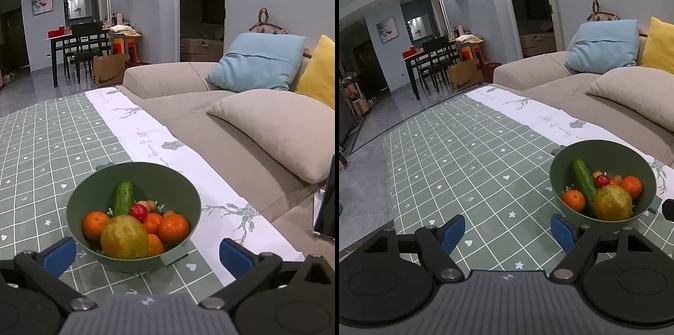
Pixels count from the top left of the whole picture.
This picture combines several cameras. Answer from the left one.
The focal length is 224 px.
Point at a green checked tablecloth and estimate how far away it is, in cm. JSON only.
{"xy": [33, 152], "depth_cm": 59.0}
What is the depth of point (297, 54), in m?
0.71
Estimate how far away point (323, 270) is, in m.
0.06
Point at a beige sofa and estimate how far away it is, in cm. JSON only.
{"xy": [191, 112], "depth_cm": 74.9}
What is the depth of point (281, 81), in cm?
73.9
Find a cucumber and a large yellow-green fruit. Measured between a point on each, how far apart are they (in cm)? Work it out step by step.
Cucumber: at (124, 197), depth ~ 36.8 cm
Large yellow-green fruit: at (124, 237), depth ~ 26.3 cm
Offset across the image ~ 4.6 cm
Depth offset = 36.8 - 26.3 = 10.5 cm
Distance = sqrt(offset across the image**2 + depth offset**2) = sqrt(4.6**2 + 10.5**2) = 11.5 cm
